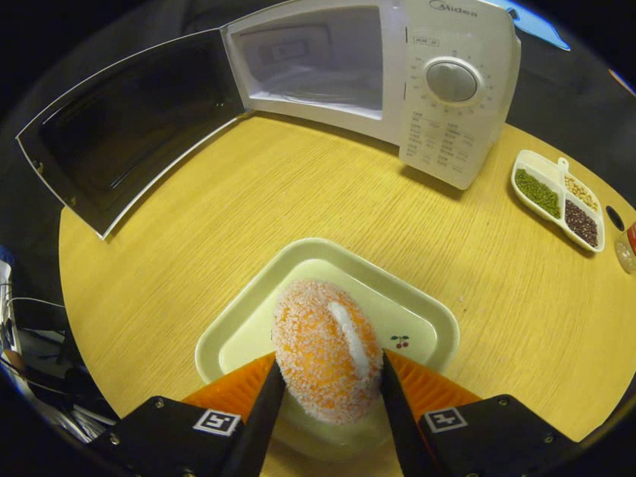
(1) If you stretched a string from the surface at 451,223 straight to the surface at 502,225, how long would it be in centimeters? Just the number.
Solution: 5.6
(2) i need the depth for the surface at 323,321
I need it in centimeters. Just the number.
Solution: 11.3
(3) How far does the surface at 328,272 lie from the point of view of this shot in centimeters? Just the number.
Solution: 17.0
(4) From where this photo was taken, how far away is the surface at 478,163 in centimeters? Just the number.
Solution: 15.8
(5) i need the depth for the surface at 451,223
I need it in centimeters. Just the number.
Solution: 17.9
